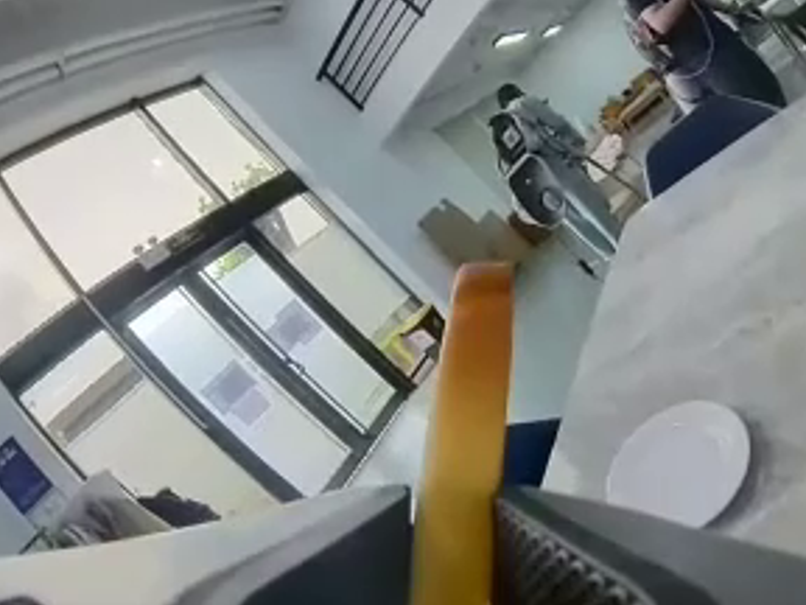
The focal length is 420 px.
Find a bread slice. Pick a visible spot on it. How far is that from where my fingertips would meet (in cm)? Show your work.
Where the fingertips would meet: at (421, 486), depth ≈ 10.7 cm
Bread slice: at (463, 396), depth ≈ 11.9 cm
Ahead = object depth - fingertip depth = 11.9 - 10.7 = 1.2 cm
Right of the fingertips ≈ 1.2 cm
Down from the fingertips ≈ -2.2 cm
Straight-line distance = sqrt(ahead^2 + right^2 + down^2) = sqrt(1.2^2 + 1.2^2 + (-2.2)^2) = 2.8 cm
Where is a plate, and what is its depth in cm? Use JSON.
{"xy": [681, 463], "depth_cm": 36.8}
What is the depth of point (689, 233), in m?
0.714
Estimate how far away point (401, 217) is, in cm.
505.3
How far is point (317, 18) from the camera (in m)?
4.837
